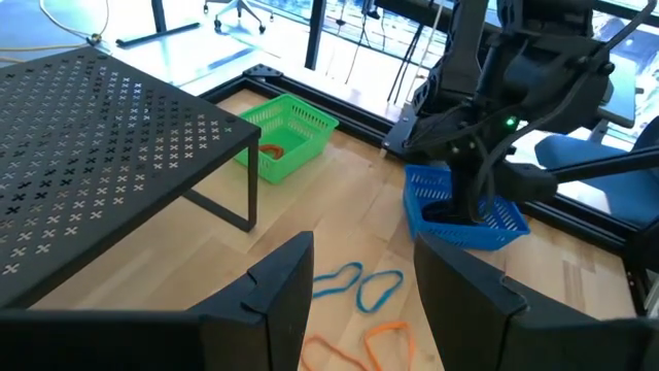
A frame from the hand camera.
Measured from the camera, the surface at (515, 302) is 6.2cm away.
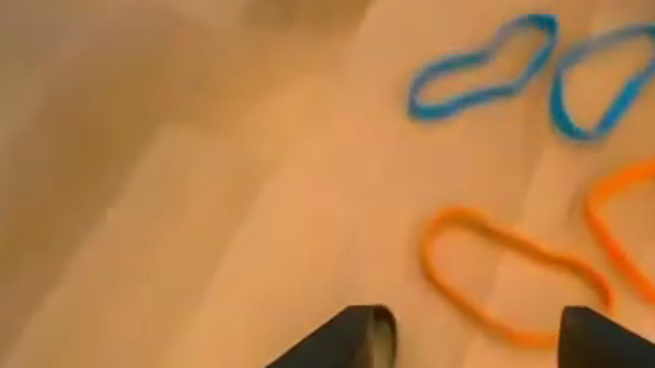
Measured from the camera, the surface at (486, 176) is 25.3cm away.
